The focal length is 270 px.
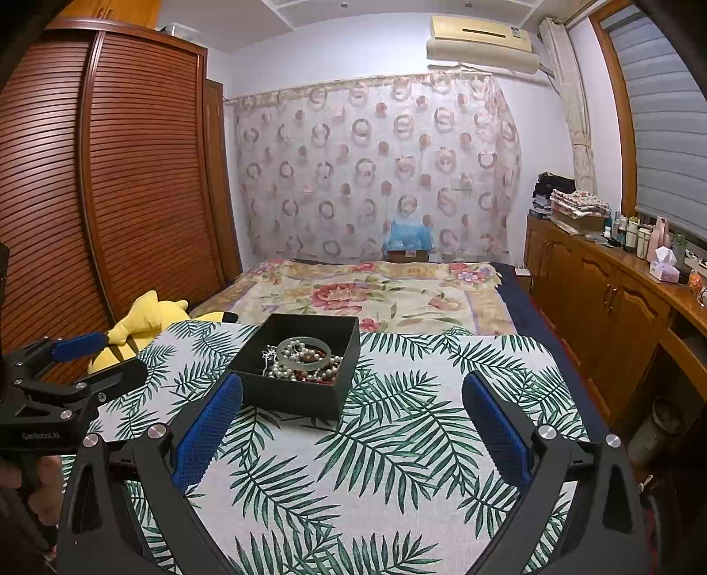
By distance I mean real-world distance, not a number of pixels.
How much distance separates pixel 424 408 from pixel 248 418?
0.649 ft

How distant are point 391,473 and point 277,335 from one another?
24.9 centimetres

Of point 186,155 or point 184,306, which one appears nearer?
point 184,306

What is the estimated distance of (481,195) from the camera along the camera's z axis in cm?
178.9

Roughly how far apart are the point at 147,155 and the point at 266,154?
52.62 inches

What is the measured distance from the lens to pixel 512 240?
188.6 centimetres

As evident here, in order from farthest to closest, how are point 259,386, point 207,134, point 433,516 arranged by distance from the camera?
point 207,134, point 259,386, point 433,516

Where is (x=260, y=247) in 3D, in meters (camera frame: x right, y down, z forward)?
(-0.831, -0.459, 2.353)

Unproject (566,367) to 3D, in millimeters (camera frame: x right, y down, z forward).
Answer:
(664, 213, 631)

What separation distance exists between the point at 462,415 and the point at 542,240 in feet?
6.146

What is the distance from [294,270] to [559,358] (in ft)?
4.363

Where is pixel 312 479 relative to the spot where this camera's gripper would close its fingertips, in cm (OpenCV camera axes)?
(-3.7, 12.8, 7.8)

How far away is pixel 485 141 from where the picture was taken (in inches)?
63.07

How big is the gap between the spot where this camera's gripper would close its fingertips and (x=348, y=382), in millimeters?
189

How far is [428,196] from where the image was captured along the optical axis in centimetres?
192.0

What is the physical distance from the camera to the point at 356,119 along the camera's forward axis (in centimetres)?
174.8

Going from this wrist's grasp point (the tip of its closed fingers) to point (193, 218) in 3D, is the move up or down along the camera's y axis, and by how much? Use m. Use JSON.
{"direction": "up", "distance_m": 0.433}

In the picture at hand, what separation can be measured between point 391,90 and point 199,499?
7.548ft

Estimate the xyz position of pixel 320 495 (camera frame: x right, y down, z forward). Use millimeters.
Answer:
(-27, 172, 192)

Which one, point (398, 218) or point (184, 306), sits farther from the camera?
point (398, 218)

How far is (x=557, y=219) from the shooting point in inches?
53.38

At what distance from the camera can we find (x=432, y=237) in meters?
2.023

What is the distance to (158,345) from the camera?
41.3cm

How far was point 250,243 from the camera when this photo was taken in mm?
2356

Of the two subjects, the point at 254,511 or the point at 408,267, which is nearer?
the point at 254,511

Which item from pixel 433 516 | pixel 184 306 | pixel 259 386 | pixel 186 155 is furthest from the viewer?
pixel 186 155

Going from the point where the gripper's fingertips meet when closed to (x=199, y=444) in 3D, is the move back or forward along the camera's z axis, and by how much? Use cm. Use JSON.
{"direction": "back", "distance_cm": 6.0}
